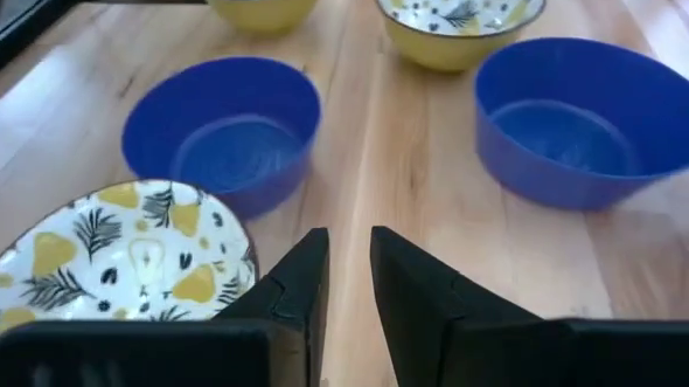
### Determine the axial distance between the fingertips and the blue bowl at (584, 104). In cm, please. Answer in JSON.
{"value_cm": 16.9}

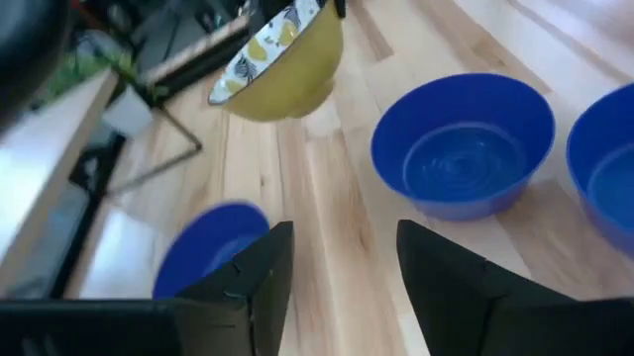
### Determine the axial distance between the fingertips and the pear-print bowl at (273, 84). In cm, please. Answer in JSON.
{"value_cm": 11.9}

